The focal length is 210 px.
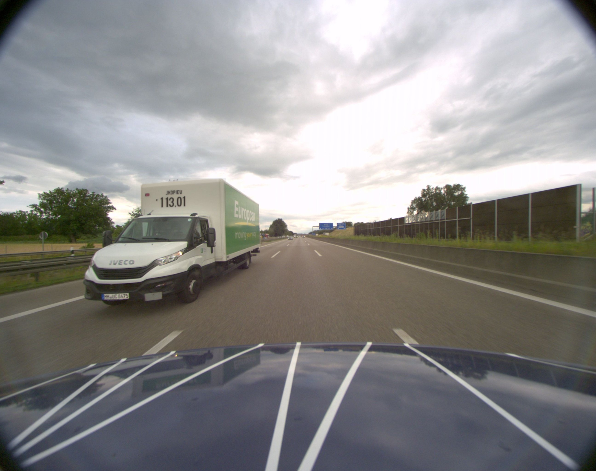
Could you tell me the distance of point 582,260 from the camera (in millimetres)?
4803

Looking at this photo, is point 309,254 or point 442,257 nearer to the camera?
point 442,257

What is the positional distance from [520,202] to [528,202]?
1.09m

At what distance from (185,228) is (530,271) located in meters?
9.48

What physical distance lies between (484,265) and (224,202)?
841cm

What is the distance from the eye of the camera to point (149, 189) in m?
6.50

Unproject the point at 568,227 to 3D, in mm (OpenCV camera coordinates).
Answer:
(31085, -1169, 24166)

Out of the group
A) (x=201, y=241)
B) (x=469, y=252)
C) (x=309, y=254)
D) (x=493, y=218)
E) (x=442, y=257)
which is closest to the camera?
(x=201, y=241)

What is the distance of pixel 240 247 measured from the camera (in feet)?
27.0

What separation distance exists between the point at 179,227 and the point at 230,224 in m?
1.51

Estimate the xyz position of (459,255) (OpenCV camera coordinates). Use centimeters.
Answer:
(589, 63, 768)

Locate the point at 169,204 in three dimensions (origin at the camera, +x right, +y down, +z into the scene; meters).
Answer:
(-4.02, -1.04, 6.49)

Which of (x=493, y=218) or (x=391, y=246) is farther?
(x=493, y=218)

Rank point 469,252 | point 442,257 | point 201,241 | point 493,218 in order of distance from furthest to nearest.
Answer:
point 493,218 > point 442,257 > point 469,252 > point 201,241

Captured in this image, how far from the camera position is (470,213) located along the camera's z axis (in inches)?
1535

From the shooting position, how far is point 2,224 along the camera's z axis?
3000 inches

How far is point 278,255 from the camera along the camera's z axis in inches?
698

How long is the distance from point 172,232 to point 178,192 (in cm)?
124

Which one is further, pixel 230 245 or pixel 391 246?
pixel 391 246

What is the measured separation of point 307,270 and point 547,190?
117 ft

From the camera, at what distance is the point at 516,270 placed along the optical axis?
565cm

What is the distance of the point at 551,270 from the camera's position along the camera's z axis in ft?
15.9

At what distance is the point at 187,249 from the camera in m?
4.98
